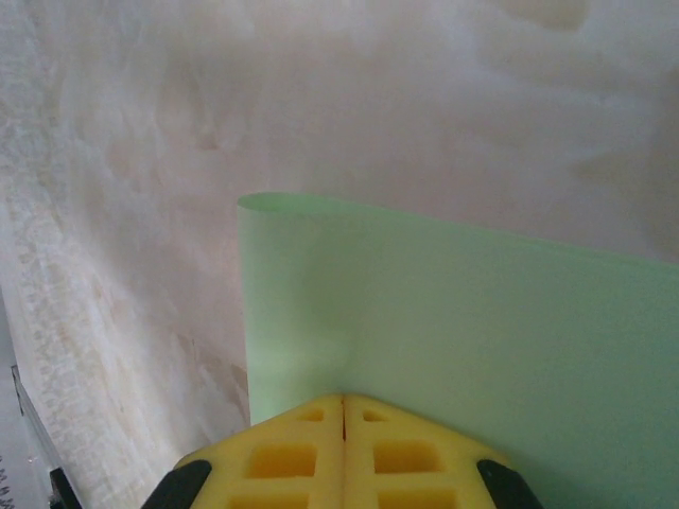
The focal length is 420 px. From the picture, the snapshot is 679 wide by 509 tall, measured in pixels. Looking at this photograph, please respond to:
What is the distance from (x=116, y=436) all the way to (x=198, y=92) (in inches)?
9.04

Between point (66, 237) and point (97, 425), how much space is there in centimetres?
13.5

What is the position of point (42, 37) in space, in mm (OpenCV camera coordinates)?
(-140, -105, 196)

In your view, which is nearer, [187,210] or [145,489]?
[187,210]

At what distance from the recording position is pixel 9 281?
0.44 metres

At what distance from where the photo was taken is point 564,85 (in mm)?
53

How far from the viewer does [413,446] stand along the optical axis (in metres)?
0.07

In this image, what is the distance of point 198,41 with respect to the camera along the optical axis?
108mm

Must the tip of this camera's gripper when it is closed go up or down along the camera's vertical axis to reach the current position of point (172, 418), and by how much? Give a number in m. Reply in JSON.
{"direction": "down", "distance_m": 0.033}

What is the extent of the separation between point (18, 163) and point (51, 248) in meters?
0.07

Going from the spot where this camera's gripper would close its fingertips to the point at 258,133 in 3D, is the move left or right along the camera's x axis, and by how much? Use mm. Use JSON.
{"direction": "left", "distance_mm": 20}

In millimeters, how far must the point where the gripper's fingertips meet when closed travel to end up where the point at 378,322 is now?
28

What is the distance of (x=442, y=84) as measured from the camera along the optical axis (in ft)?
0.21

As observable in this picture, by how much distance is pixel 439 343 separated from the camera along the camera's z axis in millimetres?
71

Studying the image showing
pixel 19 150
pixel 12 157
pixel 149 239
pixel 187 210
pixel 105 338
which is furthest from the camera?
pixel 12 157

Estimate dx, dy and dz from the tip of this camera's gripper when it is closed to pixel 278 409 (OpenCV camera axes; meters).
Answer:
(-0.016, 0.003, 0.014)

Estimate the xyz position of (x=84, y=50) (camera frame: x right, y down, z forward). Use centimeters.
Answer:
(-10.1, -8.3, 16.3)

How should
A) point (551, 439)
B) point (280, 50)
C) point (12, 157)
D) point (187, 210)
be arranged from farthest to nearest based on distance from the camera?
point (12, 157), point (187, 210), point (280, 50), point (551, 439)

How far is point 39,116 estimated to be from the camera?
22.7 cm

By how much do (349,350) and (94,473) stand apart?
341 mm

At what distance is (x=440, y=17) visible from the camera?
0.06m

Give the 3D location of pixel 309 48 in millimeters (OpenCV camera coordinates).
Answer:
(-6, -42, 82)

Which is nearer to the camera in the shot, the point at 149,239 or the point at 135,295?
the point at 149,239

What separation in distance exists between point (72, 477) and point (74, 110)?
37.9 centimetres

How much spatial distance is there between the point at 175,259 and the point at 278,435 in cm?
9.0

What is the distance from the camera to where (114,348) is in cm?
21.7

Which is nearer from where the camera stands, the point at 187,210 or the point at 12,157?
the point at 187,210
